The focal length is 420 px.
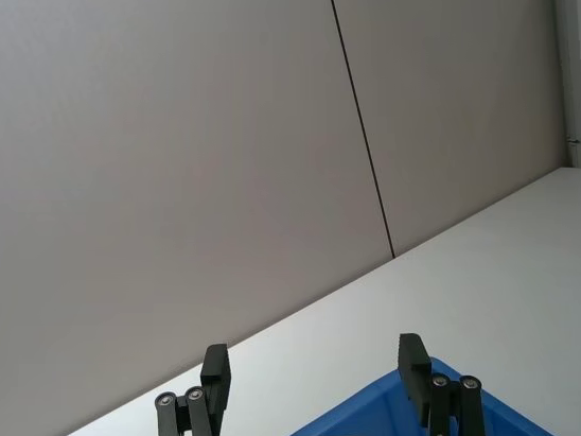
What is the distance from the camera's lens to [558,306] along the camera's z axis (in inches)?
17.94

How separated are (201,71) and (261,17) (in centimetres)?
10.2

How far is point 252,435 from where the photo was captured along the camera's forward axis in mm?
405

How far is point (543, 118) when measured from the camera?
0.75 meters

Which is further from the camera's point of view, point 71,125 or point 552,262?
point 552,262

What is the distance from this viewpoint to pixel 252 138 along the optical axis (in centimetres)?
52.6

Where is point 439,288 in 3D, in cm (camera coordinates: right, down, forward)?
(19.6, 9.2, 54.9)

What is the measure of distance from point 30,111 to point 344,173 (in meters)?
0.39

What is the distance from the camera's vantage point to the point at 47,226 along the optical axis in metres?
0.44

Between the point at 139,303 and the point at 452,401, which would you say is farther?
the point at 139,303

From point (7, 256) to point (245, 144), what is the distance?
28.5 cm

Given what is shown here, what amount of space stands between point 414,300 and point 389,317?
44mm

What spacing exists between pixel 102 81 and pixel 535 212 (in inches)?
25.46

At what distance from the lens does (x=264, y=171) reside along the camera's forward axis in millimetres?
541

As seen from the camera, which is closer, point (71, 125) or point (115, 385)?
point (71, 125)

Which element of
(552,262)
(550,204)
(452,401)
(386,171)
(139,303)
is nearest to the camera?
(452,401)

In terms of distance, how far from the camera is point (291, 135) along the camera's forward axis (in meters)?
0.55

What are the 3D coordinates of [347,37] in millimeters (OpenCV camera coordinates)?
(77, -244, 560)

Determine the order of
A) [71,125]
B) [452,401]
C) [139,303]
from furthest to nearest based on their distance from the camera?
[139,303], [71,125], [452,401]

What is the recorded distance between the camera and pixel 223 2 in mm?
486

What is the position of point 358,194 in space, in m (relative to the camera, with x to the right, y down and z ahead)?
(0.100, -0.034, 0.610)

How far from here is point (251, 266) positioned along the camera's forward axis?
1.825ft

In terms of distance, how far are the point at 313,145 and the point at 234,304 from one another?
23.7cm
